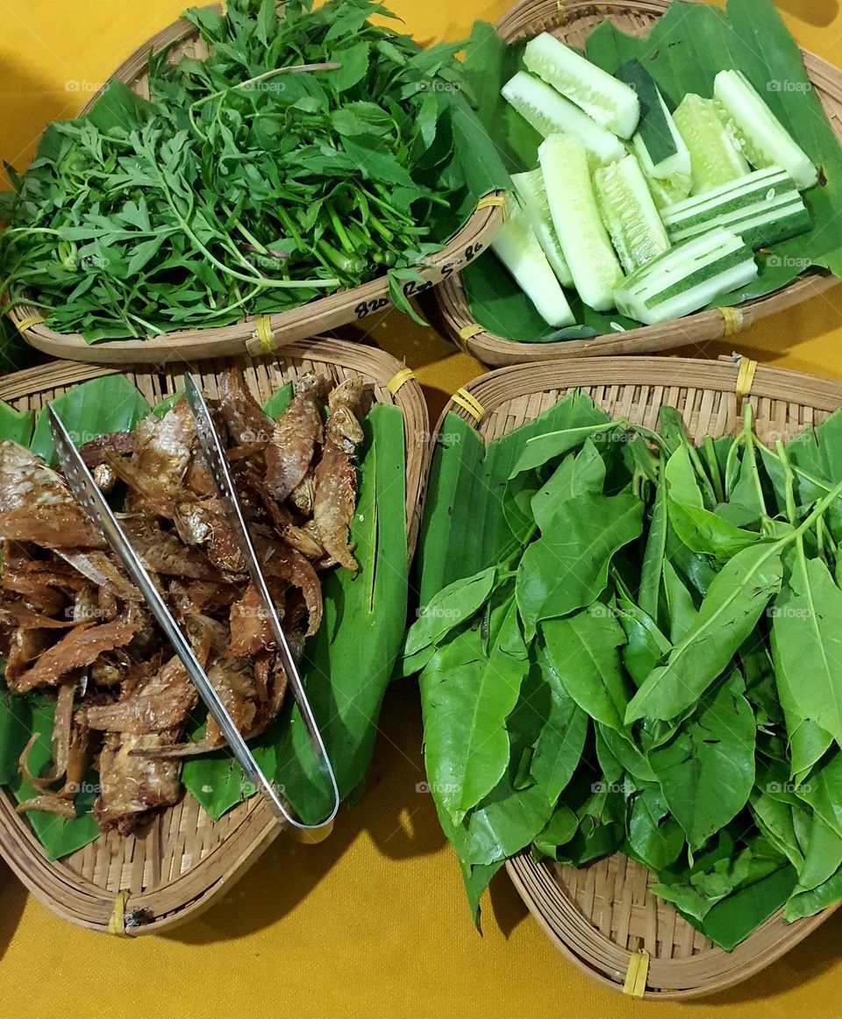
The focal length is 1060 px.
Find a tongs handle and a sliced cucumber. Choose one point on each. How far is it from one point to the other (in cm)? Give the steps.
Tongs handle: pixel (255, 577), depth ≈ 47.5 cm
Sliced cucumber: pixel (579, 220), depth ≈ 62.2 cm
Gap across the image ≈ 26.1 cm
Depth gap = 62.2 - 47.5 = 14.7 cm
Total distance = √(gap across the image² + depth gap²) = √(26.1² + 14.7²) = 30.0 cm
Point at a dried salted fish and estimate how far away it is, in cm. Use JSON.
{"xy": [294, 439], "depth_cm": 54.0}
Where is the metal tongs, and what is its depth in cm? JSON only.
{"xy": [161, 609], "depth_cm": 42.7}
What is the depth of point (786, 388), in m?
0.549
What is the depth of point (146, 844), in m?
0.500
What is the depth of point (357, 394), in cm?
55.4
